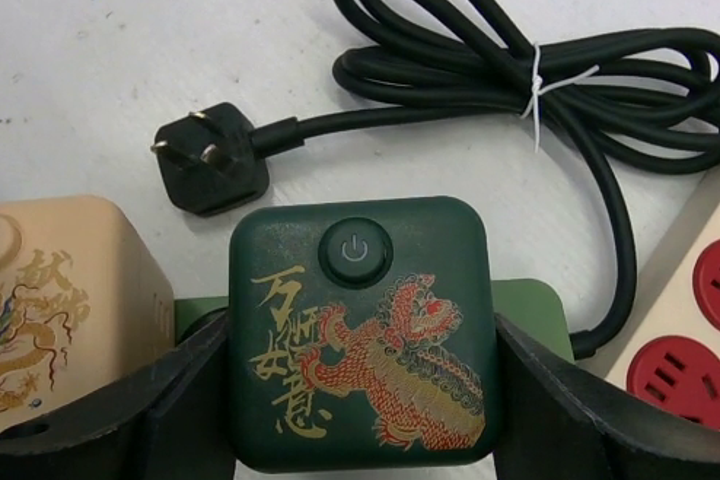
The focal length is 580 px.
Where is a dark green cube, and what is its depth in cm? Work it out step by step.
Location: (363, 358)
Edge pixels: (230, 342), (495, 327)
Size in the image = sqrt((495 - 230)^2 + (342 - 327)^2) = 265 px
Real size: about 5.5 cm
Distance = focal length * real size / size in the image = 580 * 5.5 / 265 = 12.0 cm
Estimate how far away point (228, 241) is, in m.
0.220
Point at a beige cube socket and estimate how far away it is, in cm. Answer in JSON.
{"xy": [29, 305], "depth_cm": 12.3}
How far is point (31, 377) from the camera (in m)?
0.118
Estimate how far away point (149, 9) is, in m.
0.236
